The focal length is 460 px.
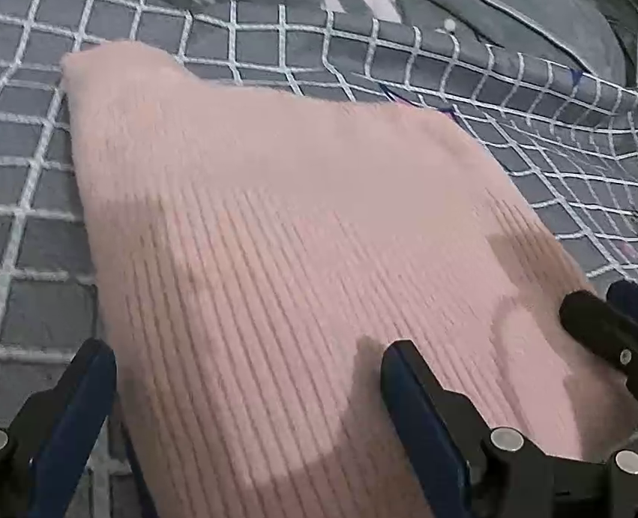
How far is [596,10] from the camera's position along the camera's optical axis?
0.54 meters

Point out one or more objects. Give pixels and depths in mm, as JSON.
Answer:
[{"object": "pink ribbed sweater", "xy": [301, 293], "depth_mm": 137}]

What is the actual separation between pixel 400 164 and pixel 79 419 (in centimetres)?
18.2

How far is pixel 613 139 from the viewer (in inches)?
20.59

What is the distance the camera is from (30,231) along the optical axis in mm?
173

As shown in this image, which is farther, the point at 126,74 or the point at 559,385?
the point at 126,74

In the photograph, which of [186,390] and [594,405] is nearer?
[186,390]

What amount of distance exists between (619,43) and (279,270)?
68.8cm

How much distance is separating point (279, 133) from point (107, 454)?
6.19 inches

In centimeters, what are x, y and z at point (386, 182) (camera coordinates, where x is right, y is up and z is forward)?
(3.1, 3.4, 20.3)

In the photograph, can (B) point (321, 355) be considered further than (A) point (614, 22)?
No

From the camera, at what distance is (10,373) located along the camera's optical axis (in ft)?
0.42

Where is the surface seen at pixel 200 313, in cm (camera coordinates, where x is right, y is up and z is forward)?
(-3.2, -1.5, 12.4)

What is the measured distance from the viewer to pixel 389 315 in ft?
0.47

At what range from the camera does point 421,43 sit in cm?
39.3

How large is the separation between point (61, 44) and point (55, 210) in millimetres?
180

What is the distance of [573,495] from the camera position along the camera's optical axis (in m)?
0.07

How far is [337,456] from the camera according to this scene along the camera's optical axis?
0.10 metres
